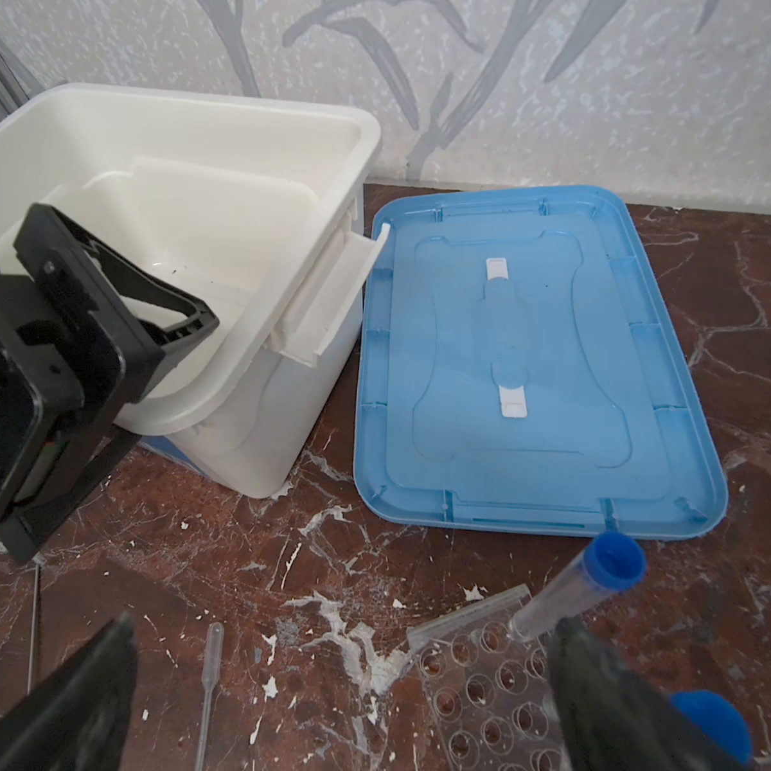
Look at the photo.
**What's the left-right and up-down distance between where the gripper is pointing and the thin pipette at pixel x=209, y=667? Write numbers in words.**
eight centimetres to the left, nineteen centimetres down

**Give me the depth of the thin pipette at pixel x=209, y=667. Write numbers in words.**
twenty-eight centimetres

